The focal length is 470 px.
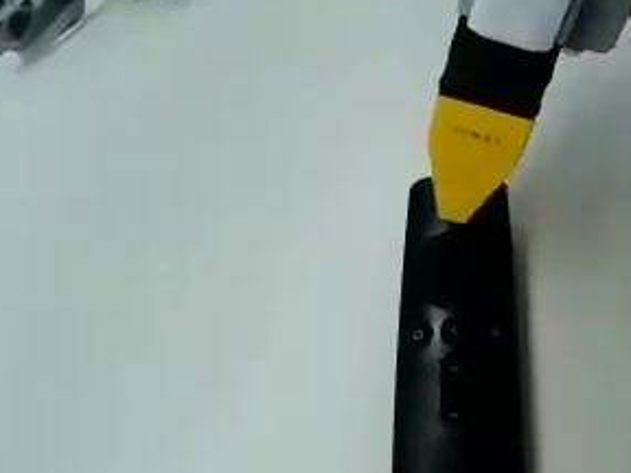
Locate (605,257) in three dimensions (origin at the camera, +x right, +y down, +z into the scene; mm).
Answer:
(104, 6, 144)

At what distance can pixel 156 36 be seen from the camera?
1.282 ft

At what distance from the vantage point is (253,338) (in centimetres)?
16.8

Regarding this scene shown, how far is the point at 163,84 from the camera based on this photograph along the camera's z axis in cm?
31.7

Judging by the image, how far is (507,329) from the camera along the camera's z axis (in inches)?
5.00

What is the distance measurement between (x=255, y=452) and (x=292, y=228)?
0.295 feet

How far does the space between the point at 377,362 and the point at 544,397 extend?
0.056m

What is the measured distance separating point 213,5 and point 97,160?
20.2cm

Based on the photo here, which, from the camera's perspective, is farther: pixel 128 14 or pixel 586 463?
pixel 128 14

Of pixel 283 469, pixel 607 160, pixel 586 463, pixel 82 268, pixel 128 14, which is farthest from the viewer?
pixel 128 14

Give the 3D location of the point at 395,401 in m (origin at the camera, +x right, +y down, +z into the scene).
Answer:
(0.022, 0.049, 0.129)

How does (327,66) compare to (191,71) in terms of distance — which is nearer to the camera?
(327,66)

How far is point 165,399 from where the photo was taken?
165mm

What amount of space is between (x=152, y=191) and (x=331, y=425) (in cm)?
16.1

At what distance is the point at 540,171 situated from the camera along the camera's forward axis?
17.5 cm

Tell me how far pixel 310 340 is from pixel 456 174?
0.076m

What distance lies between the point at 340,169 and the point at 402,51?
101 mm

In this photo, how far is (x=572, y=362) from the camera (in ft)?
0.414

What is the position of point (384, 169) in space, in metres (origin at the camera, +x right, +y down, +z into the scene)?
(0.029, -0.029, 0.199)

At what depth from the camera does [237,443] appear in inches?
5.75

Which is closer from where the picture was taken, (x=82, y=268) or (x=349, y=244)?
(x=349, y=244)

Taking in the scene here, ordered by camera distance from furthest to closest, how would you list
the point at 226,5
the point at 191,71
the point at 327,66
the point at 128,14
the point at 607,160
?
the point at 128,14, the point at 226,5, the point at 191,71, the point at 327,66, the point at 607,160

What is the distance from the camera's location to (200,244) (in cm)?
20.5
